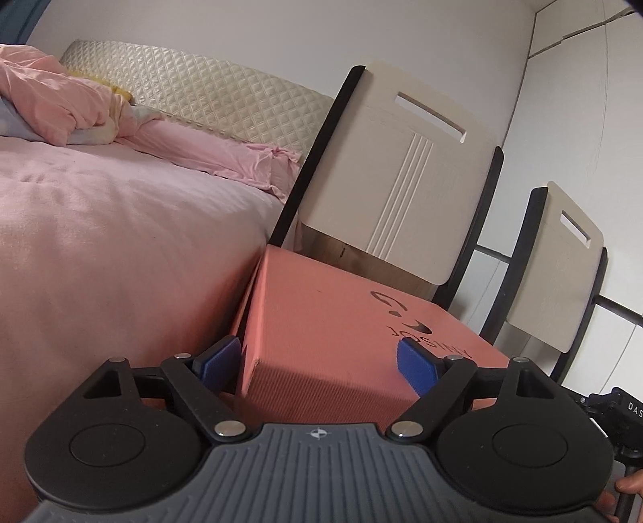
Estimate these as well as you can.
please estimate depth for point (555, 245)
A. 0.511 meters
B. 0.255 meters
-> A. 0.511 meters
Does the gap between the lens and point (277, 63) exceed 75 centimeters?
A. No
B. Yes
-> B. Yes
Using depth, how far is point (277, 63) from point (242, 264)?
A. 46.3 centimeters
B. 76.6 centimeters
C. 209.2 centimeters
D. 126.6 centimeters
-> D. 126.6 centimeters
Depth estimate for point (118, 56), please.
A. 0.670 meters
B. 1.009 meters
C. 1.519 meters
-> B. 1.009 meters
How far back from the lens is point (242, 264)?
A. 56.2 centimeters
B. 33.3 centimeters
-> B. 33.3 centimeters
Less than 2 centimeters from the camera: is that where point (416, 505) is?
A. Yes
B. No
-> B. No
